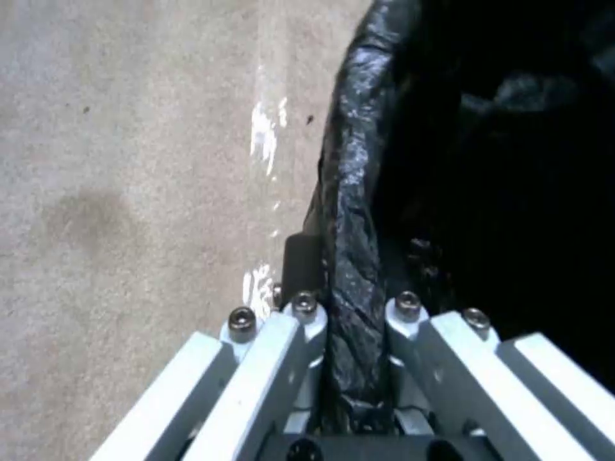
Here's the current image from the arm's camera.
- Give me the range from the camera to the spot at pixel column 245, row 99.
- Approximately 41.2 centimetres.
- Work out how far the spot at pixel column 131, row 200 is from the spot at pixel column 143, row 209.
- Straight line: 1.6 centimetres.
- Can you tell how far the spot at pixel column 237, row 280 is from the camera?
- Maybe 34.3 centimetres.
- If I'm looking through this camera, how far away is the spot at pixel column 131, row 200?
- 34.9 centimetres.
